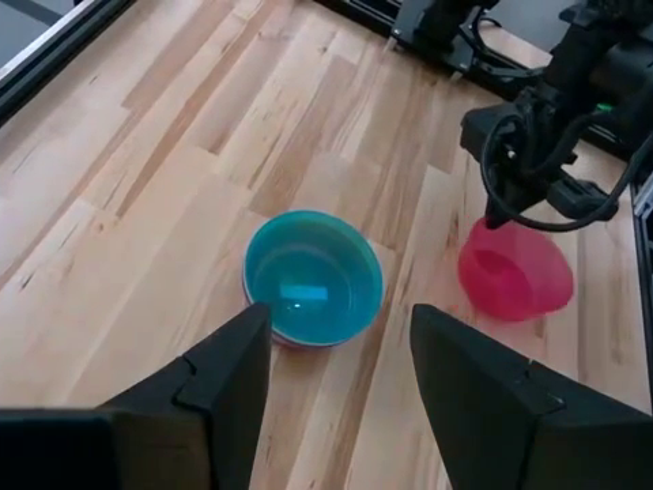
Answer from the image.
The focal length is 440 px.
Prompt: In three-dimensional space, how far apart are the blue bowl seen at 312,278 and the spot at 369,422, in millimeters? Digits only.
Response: 138

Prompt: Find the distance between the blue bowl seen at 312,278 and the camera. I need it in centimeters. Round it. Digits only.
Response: 42

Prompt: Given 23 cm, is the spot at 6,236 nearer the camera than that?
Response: no

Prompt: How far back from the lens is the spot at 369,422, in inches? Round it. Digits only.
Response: 15

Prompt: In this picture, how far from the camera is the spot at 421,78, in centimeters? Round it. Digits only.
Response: 64

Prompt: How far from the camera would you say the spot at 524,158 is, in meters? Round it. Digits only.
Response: 0.42

